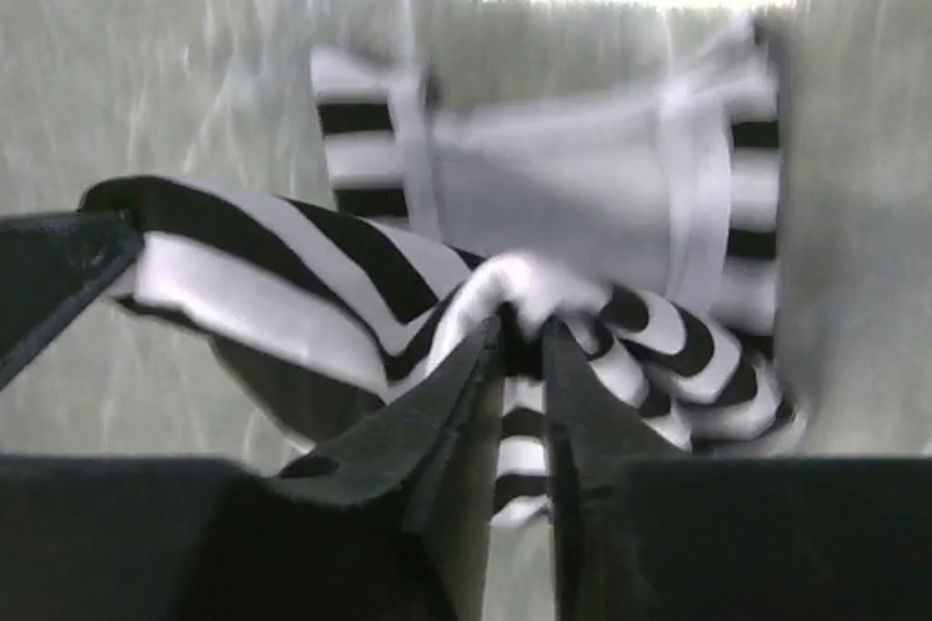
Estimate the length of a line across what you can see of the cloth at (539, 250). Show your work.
Actual size: about 20.8 cm
Edge pixels: (123, 277), (774, 235)
Apparent size = sqrt((774 - 123)^2 + (277 - 235)^2) = 652 px
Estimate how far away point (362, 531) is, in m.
0.06
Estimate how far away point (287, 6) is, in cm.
32.4
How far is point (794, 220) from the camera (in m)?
0.24
